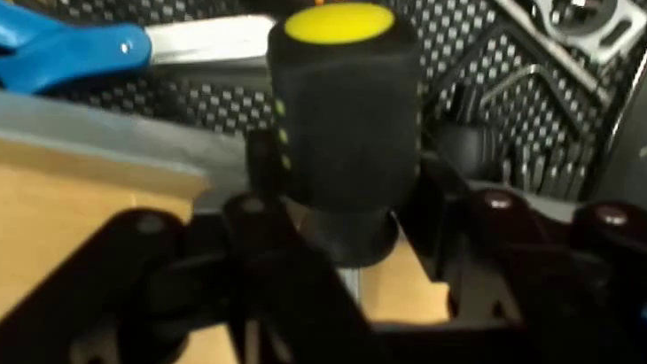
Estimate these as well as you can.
Please determine how far apart the surface at (123, 229) and the surface at (77, 230) are.
A. 11.6 centimeters
B. 3.8 centimeters
C. 6.7 centimeters
C.
Please determine how far apart the surface at (61, 281) and the surface at (629, 215) are.
A. 38.3 centimeters
B. 5.3 centimeters
C. 19.8 centimeters
D. 10.3 centimeters
D.
Please determine how far apart the surface at (34, 362) and the surface at (325, 317) are.
A. 6.4 centimeters
B. 3.9 centimeters
B.
So how far away from us is the surface at (123, 229) in this picture?
A. 11.4 centimeters
B. 17.9 centimeters
A.
Work out whether the surface at (23, 328) or the surface at (629, 215) is the more distant one.
A. the surface at (629, 215)
B. the surface at (23, 328)
A.
I'd like the distance from the camera to the surface at (61, 281).
A. 40.8 centimeters
B. 9.9 centimeters
C. 20.1 centimeters
D. 4.8 centimeters
B.
How far away from the viewer does the surface at (34, 362) sit?
A. 4.7 centimeters
B. 8.2 centimeters
B.
